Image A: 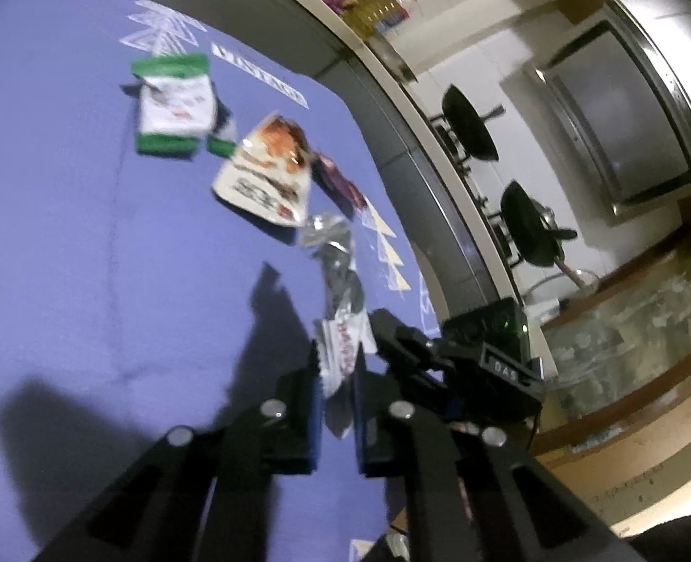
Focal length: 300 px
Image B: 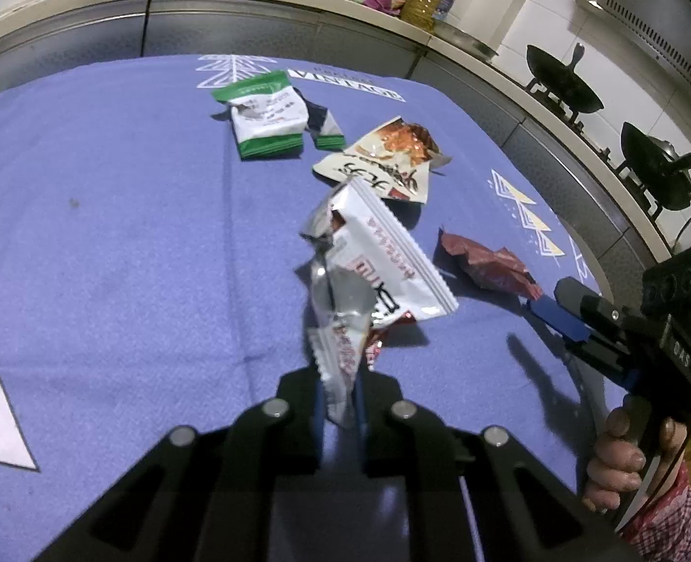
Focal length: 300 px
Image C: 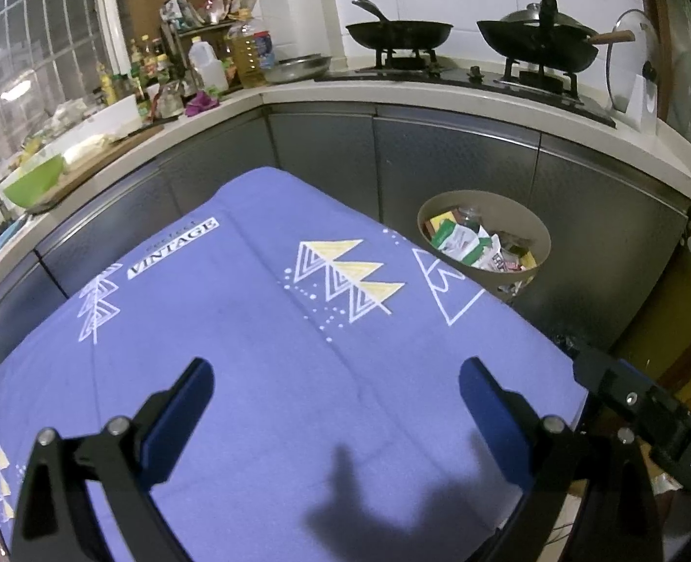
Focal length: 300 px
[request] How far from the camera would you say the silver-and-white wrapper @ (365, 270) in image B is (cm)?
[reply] I'd say 12.2 centimeters.
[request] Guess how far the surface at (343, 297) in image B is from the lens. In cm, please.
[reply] About 11.3 centimeters.
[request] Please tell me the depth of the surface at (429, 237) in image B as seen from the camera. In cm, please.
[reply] It's roughly 20.0 centimeters from the lens.
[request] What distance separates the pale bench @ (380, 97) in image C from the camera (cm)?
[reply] Approximately 57.2 centimeters.
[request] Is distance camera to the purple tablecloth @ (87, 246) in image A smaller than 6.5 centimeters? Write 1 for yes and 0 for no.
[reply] 0
